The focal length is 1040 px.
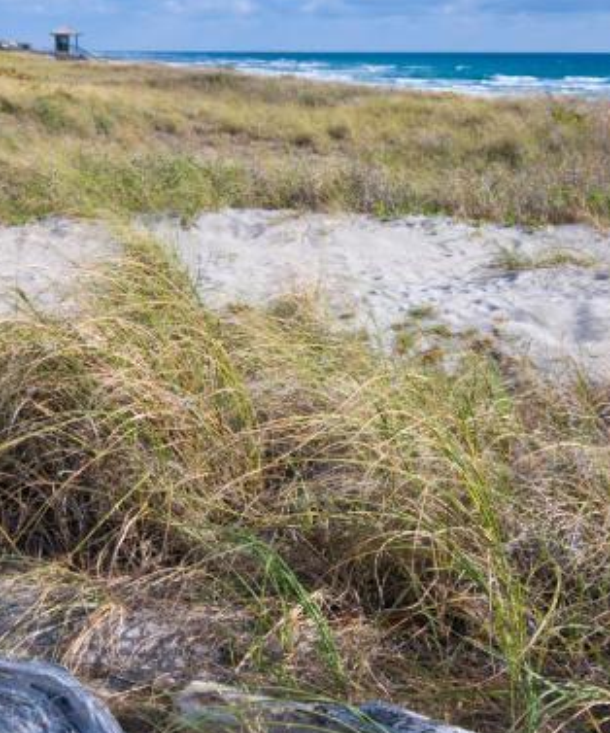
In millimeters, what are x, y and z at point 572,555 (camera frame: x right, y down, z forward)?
(731, 516, 2835)

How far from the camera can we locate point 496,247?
756 cm

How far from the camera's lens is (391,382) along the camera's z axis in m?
3.75

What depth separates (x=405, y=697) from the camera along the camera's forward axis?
251cm

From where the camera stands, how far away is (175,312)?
13.7ft

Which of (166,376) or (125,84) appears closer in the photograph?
(166,376)

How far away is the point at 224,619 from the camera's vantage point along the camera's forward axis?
9.01 feet

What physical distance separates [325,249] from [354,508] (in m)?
4.70

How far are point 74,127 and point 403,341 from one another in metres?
11.3

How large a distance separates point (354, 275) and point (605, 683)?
463cm

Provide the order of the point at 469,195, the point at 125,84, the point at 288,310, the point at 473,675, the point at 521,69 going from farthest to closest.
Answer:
1. the point at 521,69
2. the point at 125,84
3. the point at 469,195
4. the point at 288,310
5. the point at 473,675

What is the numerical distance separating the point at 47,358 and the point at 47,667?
131cm

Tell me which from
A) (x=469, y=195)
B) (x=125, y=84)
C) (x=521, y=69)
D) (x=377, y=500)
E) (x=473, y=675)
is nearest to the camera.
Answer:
(x=473, y=675)

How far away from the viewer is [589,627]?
2610 millimetres

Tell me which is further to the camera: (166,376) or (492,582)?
(166,376)

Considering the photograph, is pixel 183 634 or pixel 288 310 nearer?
pixel 183 634

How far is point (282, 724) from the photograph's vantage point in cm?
221

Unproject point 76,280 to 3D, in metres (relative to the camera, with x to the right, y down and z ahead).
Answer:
(-0.98, -0.37, 4.52)

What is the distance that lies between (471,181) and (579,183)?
95cm

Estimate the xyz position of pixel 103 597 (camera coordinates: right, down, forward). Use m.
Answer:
(-0.54, 0.63, 2.86)

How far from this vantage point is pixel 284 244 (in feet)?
25.4

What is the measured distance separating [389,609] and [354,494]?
0.42m

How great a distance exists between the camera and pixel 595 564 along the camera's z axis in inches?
110
